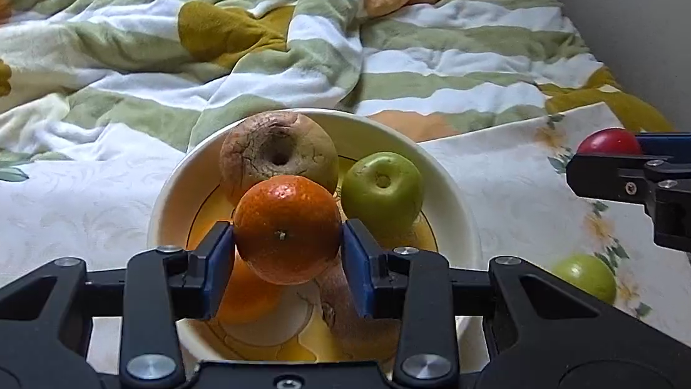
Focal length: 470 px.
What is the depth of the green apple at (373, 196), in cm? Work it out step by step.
Real size ≈ 5.3 cm
Edge pixels: (338, 190), (422, 206)
Size in the image = √((422 - 338)² + (206 - 190)²) = 86 px
Depth = focal length × real size / size in the image = 470 × 5.3 / 86 = 29.0 cm
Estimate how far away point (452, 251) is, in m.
0.28
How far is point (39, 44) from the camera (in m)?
0.62
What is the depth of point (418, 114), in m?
0.60
